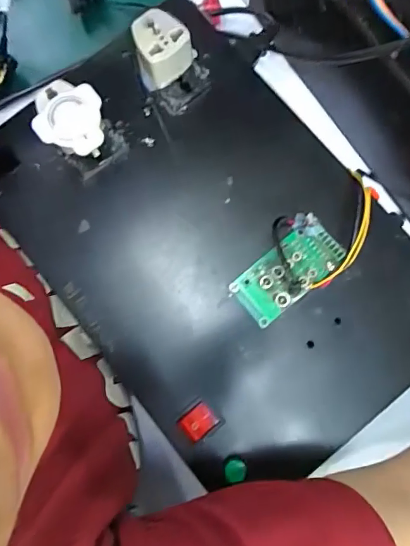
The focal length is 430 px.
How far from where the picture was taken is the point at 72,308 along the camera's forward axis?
0.32 metres

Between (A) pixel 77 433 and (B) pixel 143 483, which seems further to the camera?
(B) pixel 143 483

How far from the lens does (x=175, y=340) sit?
0.55 meters

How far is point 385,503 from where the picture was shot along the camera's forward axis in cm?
23.7

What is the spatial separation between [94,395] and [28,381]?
0.662 feet

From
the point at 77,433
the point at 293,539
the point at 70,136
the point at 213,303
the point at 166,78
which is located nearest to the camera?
the point at 293,539

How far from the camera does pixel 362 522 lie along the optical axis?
22.4cm

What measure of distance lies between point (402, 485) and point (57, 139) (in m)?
0.30

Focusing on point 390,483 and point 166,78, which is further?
point 166,78

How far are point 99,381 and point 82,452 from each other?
73 millimetres

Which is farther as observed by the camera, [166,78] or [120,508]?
[166,78]

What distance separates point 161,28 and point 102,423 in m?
0.28

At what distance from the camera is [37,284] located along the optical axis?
31.0 centimetres

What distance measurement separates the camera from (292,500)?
23.1 cm

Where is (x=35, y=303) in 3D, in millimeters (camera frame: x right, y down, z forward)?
(-116, 21, 297)

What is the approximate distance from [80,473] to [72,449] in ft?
0.05

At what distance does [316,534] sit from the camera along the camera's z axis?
215 millimetres

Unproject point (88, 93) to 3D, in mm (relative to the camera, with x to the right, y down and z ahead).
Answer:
(-80, -124, 299)

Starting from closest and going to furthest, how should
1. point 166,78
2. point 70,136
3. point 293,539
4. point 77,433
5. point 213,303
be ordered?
point 293,539 < point 77,433 < point 70,136 < point 166,78 < point 213,303

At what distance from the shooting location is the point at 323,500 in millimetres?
234

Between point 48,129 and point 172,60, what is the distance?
0.11 m

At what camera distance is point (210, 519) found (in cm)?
21.7

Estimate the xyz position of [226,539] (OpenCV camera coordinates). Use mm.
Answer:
(10, 126, 205)
